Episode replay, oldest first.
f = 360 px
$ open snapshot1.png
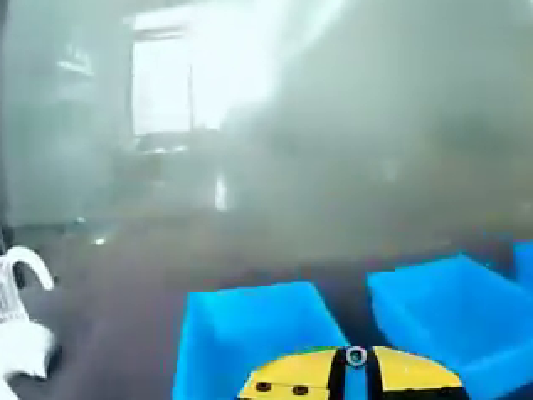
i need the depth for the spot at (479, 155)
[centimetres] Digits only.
50.3
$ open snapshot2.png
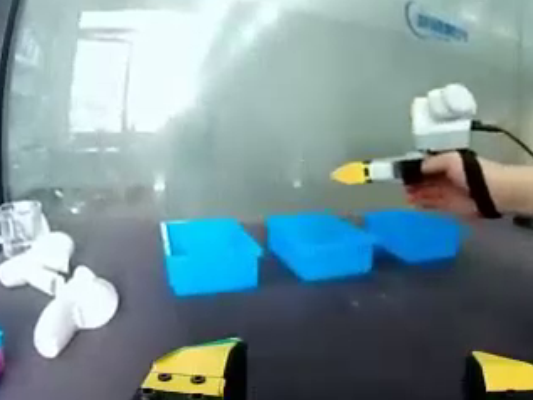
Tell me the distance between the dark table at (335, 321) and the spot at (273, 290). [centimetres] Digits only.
10.4
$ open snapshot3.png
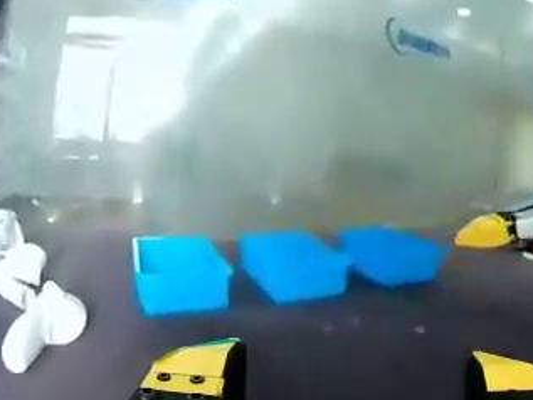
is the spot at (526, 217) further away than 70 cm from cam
nope
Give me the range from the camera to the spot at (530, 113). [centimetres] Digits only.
107.2
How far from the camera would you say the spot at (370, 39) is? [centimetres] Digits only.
79.7
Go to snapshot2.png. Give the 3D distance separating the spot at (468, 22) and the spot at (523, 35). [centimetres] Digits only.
31.6
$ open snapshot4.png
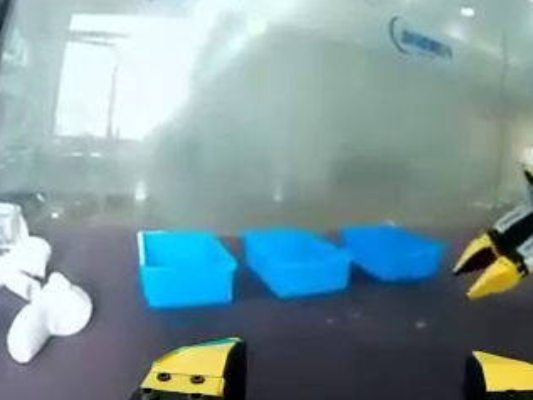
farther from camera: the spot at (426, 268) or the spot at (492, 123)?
spot at (492, 123)
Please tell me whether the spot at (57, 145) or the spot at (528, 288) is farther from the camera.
spot at (57, 145)
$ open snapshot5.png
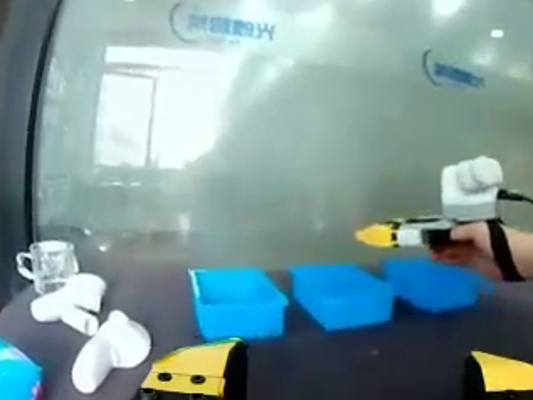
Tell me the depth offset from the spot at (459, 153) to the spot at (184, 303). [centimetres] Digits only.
-32.5
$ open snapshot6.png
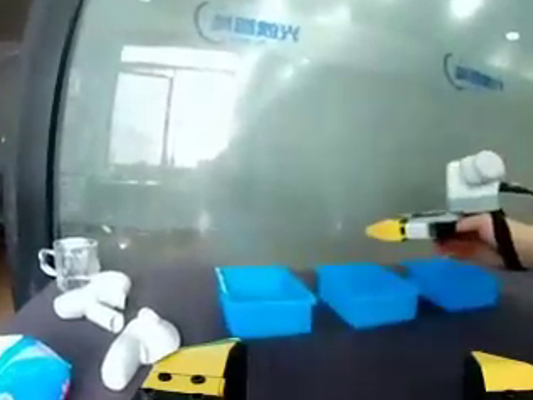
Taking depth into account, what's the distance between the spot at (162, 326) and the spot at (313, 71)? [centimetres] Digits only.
61.3
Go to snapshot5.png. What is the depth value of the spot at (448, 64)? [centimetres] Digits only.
84.5
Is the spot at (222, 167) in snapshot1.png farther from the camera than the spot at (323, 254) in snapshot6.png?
nope
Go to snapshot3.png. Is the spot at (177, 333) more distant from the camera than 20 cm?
yep
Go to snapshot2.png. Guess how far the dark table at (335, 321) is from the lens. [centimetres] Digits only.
35.4
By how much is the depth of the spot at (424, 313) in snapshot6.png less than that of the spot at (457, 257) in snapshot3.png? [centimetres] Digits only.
14.1
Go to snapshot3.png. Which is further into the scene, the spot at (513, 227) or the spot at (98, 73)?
spot at (98, 73)
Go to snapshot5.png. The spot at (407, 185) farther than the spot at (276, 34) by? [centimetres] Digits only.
11.6
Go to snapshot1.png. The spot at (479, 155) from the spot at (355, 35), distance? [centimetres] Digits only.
28.0
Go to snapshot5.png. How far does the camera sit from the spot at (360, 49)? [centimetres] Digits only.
78.7
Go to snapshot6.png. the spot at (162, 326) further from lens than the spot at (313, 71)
nope
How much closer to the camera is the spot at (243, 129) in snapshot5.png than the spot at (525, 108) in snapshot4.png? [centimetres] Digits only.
29.8
